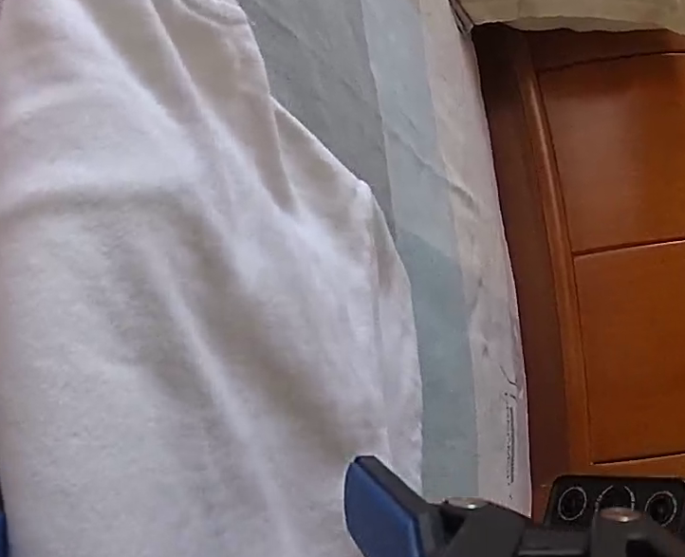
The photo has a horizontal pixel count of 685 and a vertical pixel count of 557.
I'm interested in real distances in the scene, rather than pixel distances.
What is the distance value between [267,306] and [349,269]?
0.231ft

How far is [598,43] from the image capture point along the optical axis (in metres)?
0.888

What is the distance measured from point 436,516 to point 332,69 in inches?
10.83

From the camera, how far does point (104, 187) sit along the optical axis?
11.3 cm

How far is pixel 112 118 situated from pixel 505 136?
0.827 meters

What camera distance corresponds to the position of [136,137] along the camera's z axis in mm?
122

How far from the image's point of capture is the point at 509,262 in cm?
83.7

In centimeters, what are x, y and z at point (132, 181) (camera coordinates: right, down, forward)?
(-3.6, -1.7, 11.8)

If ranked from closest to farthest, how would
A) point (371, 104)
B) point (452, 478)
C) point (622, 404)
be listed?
1. point (371, 104)
2. point (452, 478)
3. point (622, 404)

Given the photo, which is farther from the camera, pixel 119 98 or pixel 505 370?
pixel 505 370

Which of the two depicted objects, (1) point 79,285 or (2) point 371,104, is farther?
(2) point 371,104

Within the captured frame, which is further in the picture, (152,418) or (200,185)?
(200,185)

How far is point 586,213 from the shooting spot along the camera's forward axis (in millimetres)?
854

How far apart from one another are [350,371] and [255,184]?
0.219ft

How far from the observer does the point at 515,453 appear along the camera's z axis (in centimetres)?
67.7

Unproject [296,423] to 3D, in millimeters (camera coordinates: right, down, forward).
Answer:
(-11, 37, 180)

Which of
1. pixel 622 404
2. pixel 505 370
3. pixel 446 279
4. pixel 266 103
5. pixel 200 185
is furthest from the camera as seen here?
pixel 622 404

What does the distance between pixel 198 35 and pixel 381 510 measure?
0.110 meters

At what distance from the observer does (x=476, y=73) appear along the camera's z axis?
34.09 inches

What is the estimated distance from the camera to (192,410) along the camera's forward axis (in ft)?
0.420

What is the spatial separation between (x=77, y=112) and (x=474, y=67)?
800mm

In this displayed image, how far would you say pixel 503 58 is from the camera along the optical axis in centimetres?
90.5

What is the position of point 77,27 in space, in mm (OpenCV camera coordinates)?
(-50, -49, 124)
